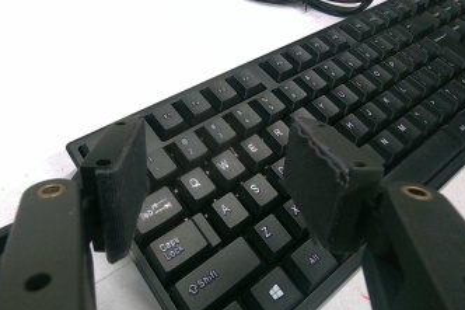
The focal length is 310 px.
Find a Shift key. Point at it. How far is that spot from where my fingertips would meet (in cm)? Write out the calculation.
Where the fingertips would meet: at (209, 155), depth ≈ 10.8 cm
Shift key: at (203, 291), depth ≈ 12.0 cm
Ahead = object depth − fingertip depth = 12.0 − 10.8 = 1.2 cm
Right of the fingertips ≈ -0.2 cm
Down from the fingertips ≈ 5.3 cm
Distance = √(ahead² + right² + down²) = √(1.2² + (-0.2)² + 5.3²) = 5.4 cm
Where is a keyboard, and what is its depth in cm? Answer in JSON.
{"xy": [387, 75], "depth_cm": 20.1}
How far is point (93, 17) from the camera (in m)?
0.230
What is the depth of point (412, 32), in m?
0.229
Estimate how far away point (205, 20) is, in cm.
24.5
